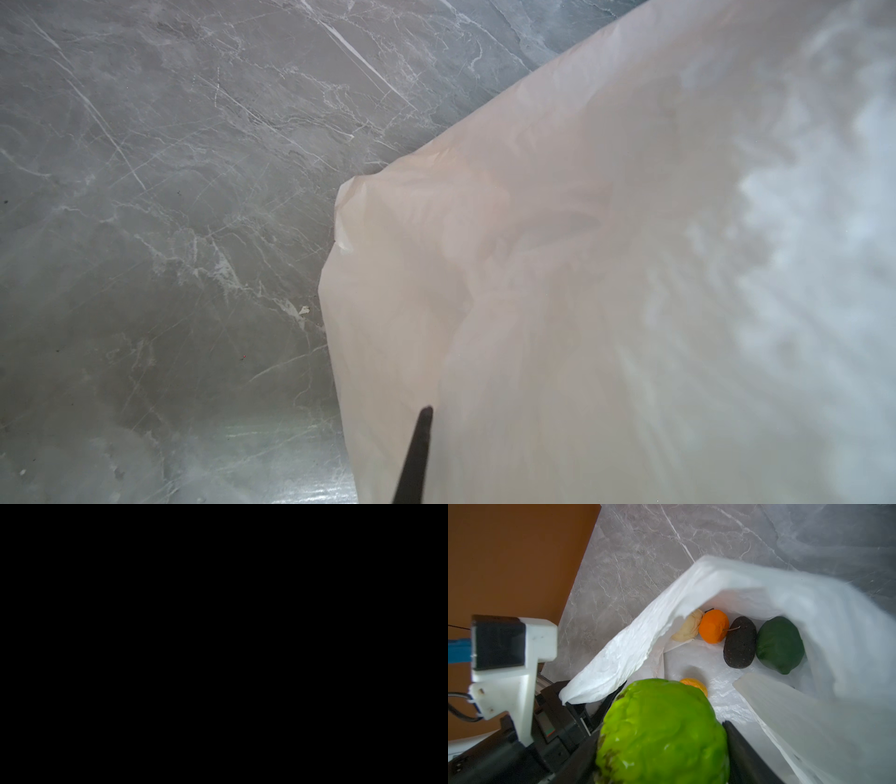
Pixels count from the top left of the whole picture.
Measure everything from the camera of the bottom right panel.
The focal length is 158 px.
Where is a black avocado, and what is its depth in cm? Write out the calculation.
Location: (740, 642)
Edges: (736, 668), (744, 616)
Size in pixels = sqrt((744 - 736)^2 + (668 - 616)^2) = 53 px
Actual size ≈ 8.9 cm
Distance = focal length * actual size / size in pixels = 158 * 8.9 / 53 = 26.5 cm
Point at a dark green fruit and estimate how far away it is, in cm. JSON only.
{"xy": [778, 644], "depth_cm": 23.8}
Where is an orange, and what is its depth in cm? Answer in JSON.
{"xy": [714, 626], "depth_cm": 29.0}
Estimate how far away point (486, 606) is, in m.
0.449
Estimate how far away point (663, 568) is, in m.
0.435
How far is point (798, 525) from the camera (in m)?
0.320
